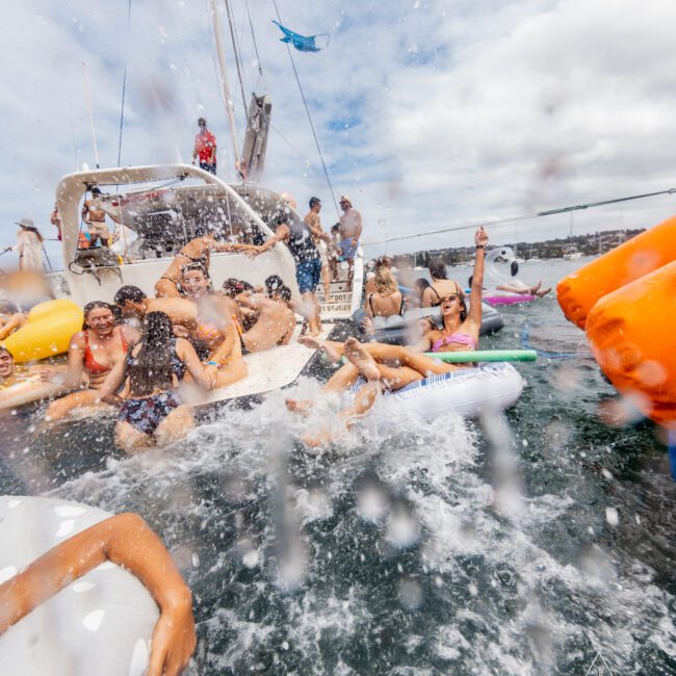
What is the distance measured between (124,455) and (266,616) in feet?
7.56

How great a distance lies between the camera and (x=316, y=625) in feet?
5.97

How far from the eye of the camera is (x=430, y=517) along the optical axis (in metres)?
2.52

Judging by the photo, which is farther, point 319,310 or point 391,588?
point 319,310

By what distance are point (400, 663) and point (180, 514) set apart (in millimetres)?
1775

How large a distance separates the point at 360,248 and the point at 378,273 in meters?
4.22

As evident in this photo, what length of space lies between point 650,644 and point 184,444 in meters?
3.53

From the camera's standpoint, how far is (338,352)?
4379 mm

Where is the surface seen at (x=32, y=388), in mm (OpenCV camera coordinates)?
(-4025, 665, 4805)

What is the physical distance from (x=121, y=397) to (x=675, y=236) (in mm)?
5443

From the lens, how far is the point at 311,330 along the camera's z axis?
6625 millimetres

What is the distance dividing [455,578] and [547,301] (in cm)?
1199

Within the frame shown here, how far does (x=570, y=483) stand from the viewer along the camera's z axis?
282 centimetres

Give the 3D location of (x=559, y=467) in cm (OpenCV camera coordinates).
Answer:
(185, 108, 305)

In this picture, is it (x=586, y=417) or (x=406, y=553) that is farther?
(x=586, y=417)

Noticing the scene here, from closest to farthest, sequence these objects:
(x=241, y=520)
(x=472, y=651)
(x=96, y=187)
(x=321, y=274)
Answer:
(x=472, y=651)
(x=241, y=520)
(x=96, y=187)
(x=321, y=274)

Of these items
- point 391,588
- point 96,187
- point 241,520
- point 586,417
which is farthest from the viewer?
point 96,187

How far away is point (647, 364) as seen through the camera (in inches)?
75.4

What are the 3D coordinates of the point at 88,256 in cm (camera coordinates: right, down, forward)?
(-441, -145, 645)

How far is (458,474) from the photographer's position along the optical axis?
302 cm

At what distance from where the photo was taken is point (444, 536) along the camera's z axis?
2.34 metres

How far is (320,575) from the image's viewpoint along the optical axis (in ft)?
6.89

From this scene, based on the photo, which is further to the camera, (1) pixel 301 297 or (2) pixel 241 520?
(1) pixel 301 297
